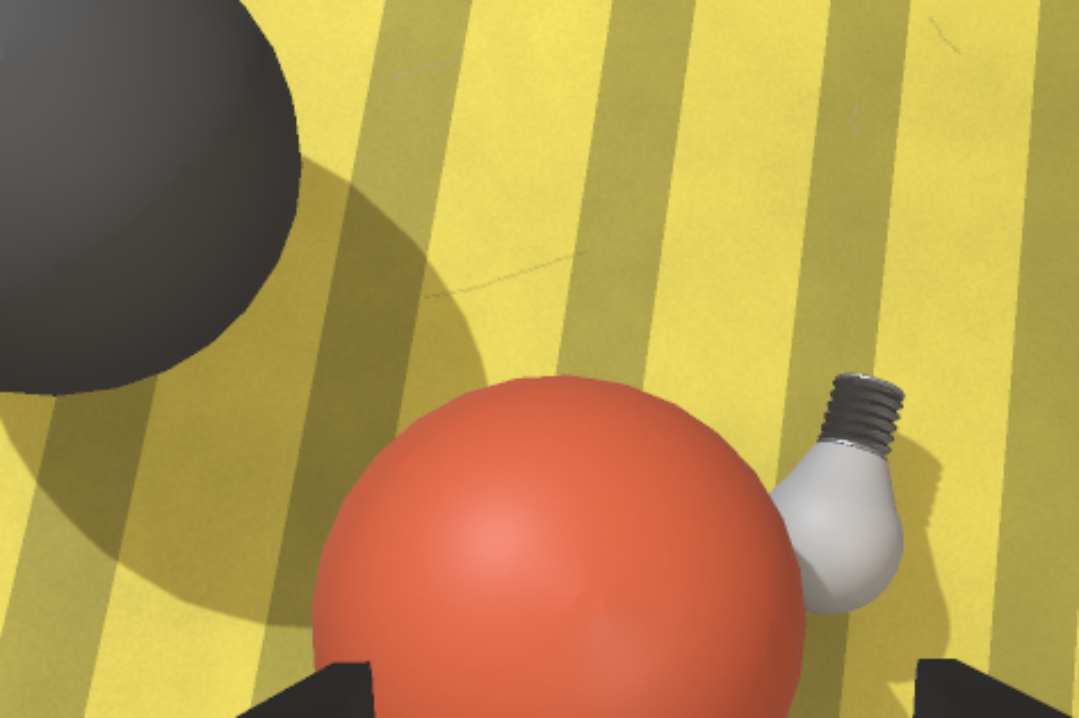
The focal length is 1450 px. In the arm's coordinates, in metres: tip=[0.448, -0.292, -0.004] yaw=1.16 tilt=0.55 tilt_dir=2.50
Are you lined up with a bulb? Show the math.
Bulb: at (847, 500)
Spot straight below the gripper: (597, 710)
Error right in the image: about 0.044 m
Error up in the image: about 0.029 m
Image right, in the arm's axes = (cos(yaw), sin(yaw)) = (cos(1.16), sin(1.16)) = (0.399, 0.917)
Image up, in the arm's axes = (-sin(yaw), cos(yaw)) = (-0.917, 0.399)
Move = error right * image right + error up * image up = 0.044 * (0.399, 0.917) + 0.029 * (-0.917, 0.399) = (-0.009, 0.052) m
New position = tip + move = (0.448, -0.292) + (-0.009, 0.052) = (0.439, -0.240) m
Length of the move = sqrt((-0.009)^2 + 0.052^2) = 0.053 m
Lined up (within 0.02 m)? 0.053 >= 0.02, so no
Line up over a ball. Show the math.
Ball: at (560, 586)
Spot straight below the gripper: (597, 710)
Error right in the image: about -0.004 m
Error up in the image: about 0.014 m
Image right, in the arm's axes = (cos(yaw), sin(yaw)) = (cos(1.16), sin(1.16)) = (0.399, 0.917)
Image up, in the arm's axes = (-sin(yaw), cos(yaw)) = (-0.917, 0.399)
Move = error right * image right + error up * image up = -0.004 * (0.399, 0.917) + 0.014 * (-0.917, 0.399) = (-0.014, 0.002) m
New position = tip + move = (0.448, -0.292) + (-0.014, 0.002) = (0.434, -0.290) m
Length of the move = sqrt((-0.014)^2 + 0.002^2) = 0.014 m
Lined up before moving (within 0.02 m)? 0.014 < 0.02, so yes
